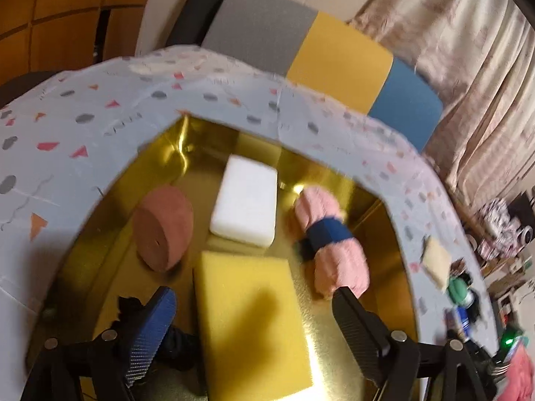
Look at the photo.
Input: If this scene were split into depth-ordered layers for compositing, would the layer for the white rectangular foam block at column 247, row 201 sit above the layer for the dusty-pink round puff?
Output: No
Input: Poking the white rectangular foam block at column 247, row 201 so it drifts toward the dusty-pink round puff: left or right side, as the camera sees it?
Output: Right
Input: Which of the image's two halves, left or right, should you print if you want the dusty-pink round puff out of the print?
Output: Right
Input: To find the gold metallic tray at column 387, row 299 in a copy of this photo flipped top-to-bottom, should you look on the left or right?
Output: Right
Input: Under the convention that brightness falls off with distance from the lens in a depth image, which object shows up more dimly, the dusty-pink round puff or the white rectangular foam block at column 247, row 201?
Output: The white rectangular foam block
